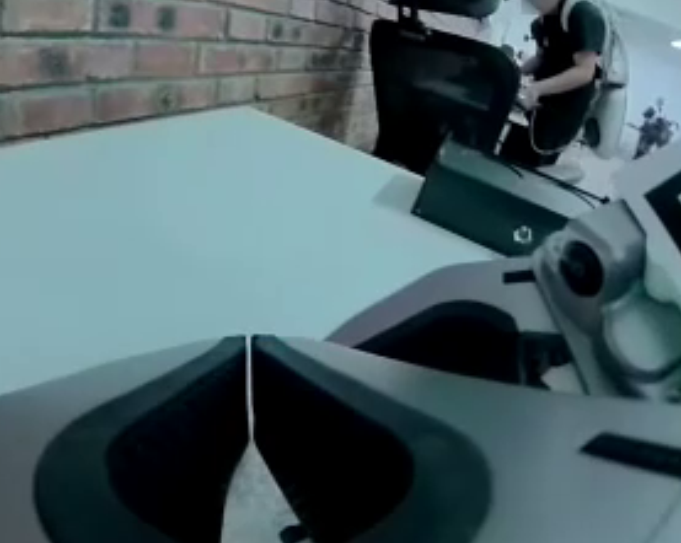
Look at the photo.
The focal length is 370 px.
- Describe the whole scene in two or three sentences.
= A gripper with two dark-padded fingers is in the foreground, over a pale tabletop, with grey robotic-looking parts to the right. A dark box with a round mark on its side sits toward the far side of the table, with a black office chair behind it. Further back, a person in dark clothing stands at the upper right, and a brick wall runs along the upper left.
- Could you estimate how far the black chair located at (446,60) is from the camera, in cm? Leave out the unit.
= 77.9
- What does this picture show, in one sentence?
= It shows a close-up view past a gripper's fingers across a pale table in a room with a chair and a person in the background.
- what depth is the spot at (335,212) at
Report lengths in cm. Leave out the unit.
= 40.7
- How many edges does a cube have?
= A cube has 12 edges.
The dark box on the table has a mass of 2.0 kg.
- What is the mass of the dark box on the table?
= 2.0 kg
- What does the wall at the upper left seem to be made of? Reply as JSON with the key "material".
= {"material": "brick"}
